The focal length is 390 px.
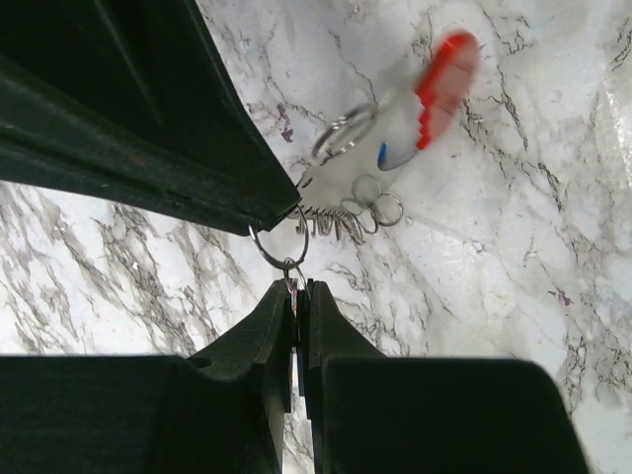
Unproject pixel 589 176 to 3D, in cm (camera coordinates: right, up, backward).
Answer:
(14.6, 3.6, -20.8)

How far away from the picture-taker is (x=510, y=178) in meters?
0.22

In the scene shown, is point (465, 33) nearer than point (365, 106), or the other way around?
point (465, 33)

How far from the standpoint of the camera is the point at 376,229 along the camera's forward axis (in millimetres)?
260

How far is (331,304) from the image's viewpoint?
0.370ft

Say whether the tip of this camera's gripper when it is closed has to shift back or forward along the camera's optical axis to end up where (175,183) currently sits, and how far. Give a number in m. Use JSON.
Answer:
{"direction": "back", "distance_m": 0.061}

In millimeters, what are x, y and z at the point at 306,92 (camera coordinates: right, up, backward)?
(-8, 94, -244)

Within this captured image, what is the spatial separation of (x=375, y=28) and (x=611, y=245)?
0.18 metres

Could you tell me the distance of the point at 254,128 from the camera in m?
0.11

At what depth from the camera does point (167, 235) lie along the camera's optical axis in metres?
0.33

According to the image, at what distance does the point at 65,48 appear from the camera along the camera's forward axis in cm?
7.8

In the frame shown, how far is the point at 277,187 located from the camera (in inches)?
4.19

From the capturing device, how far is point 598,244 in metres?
0.22

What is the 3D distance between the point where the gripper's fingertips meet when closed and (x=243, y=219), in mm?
54

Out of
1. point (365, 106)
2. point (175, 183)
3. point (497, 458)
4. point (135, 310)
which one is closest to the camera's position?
point (497, 458)

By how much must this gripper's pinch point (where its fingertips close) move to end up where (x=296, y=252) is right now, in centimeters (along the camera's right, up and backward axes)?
(-1.0, 1.1, -14.1)

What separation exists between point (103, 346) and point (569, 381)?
0.43 metres

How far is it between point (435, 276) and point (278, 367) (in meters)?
0.20

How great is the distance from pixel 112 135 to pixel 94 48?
23 mm

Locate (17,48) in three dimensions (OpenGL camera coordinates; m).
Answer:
(-0.056, 0.036, -0.072)

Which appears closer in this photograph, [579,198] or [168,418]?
[168,418]

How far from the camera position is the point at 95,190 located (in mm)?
86

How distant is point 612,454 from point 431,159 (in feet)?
0.77

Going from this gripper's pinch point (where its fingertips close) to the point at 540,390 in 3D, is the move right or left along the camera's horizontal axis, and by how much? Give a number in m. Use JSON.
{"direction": "right", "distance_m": 0.025}

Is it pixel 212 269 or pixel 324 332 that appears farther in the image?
pixel 212 269

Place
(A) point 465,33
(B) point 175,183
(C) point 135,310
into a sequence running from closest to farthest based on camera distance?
(B) point 175,183 < (A) point 465,33 < (C) point 135,310

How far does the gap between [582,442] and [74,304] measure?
1.530 ft
